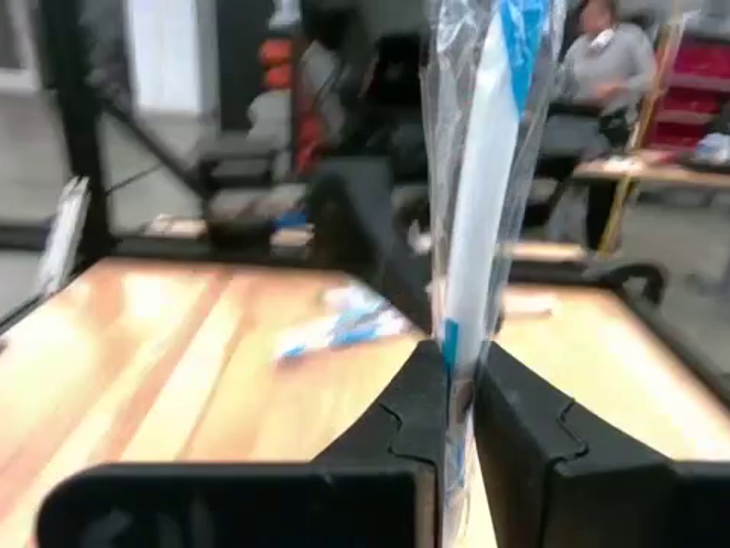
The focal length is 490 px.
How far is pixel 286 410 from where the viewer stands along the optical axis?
430 millimetres

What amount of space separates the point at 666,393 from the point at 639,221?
417.9cm

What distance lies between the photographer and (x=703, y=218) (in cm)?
422.7

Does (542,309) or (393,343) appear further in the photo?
(542,309)

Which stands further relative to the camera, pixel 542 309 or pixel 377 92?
pixel 542 309

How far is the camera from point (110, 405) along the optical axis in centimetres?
42.8

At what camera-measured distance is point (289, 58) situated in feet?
8.09

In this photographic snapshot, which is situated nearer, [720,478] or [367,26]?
[720,478]

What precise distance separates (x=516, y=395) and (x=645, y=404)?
0.47 meters

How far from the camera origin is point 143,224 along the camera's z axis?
78.9cm

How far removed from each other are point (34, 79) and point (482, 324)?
21.230 ft

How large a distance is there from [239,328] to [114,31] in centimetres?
530.3

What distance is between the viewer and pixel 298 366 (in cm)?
49.2

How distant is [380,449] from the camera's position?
0.198 feet

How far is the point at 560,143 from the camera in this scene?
0.23 m

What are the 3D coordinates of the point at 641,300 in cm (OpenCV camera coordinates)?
(37.7, 3.6, 63.9)

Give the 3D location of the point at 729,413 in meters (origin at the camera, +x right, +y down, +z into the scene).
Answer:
(0.355, 0.136, 0.446)
